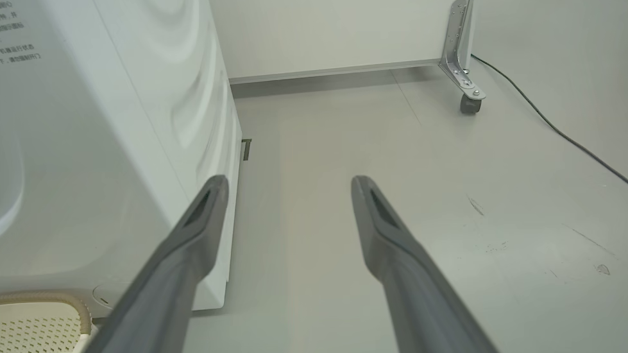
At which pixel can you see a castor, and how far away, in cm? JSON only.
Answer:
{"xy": [464, 99], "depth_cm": 82.3}

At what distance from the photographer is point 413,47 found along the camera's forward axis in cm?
87.9

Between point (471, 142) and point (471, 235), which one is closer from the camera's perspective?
point (471, 235)

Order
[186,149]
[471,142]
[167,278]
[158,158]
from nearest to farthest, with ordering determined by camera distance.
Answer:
1. [167,278]
2. [158,158]
3. [186,149]
4. [471,142]

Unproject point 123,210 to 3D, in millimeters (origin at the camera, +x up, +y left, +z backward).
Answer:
(-34, 181, -285)

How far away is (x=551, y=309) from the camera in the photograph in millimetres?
495

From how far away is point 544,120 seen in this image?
0.80 meters

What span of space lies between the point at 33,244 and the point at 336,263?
42.1cm

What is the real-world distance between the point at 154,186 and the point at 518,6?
1.64 meters

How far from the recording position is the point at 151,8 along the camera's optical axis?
0.29 metres

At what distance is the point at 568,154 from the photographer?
2.365 feet

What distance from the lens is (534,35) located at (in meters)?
1.14

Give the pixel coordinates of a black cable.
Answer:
(573, 142)

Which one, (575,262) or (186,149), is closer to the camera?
(186,149)

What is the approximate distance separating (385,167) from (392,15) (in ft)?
1.33

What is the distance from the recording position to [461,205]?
63.5cm

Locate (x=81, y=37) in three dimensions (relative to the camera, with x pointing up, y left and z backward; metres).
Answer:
(0.090, 0.151, -0.182)

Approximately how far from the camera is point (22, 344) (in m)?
0.40

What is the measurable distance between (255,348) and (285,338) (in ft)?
0.14
